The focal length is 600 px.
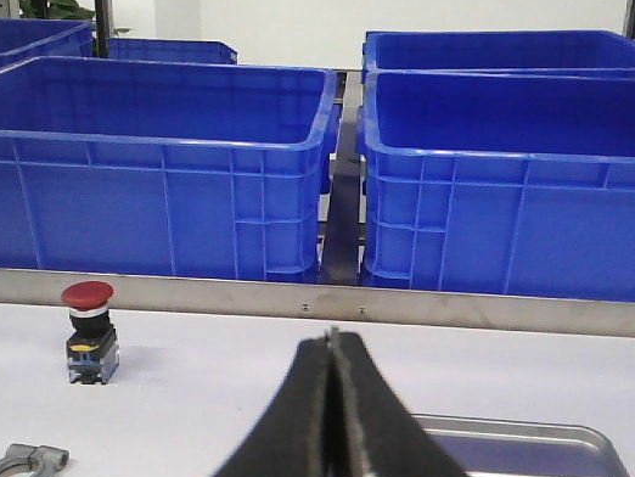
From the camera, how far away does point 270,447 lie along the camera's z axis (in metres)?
0.078

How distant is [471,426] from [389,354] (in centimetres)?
11.7

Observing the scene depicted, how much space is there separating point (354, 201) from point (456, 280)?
8.57 inches

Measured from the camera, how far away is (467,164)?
522mm

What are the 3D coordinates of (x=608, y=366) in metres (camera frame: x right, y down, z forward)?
(0.255, 0.112, 0.532)

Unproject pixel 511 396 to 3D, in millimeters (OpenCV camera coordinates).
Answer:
(156, 126, 488)

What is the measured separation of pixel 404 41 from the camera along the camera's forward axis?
1058 millimetres

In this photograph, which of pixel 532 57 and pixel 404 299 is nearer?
pixel 404 299

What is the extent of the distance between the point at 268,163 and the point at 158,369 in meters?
0.201

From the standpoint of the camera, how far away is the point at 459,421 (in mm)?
439

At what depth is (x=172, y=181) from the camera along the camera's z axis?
0.560 metres

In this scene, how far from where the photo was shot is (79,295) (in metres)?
0.471

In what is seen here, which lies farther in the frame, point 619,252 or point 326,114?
point 326,114

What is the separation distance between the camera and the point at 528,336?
0.577 m

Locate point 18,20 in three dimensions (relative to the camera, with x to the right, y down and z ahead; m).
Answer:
(-0.552, -0.404, 1.107)

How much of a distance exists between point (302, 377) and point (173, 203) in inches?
19.62

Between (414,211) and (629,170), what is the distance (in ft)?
0.604

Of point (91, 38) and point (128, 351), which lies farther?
point (91, 38)

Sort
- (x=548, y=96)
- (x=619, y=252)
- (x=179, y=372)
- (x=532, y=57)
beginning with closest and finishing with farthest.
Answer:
1. (x=179, y=372)
2. (x=619, y=252)
3. (x=548, y=96)
4. (x=532, y=57)

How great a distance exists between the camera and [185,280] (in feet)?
1.969

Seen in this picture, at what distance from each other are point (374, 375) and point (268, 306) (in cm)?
51.1

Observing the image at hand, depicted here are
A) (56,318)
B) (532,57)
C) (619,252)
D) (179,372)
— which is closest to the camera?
(179,372)

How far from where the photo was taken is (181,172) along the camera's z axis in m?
0.552
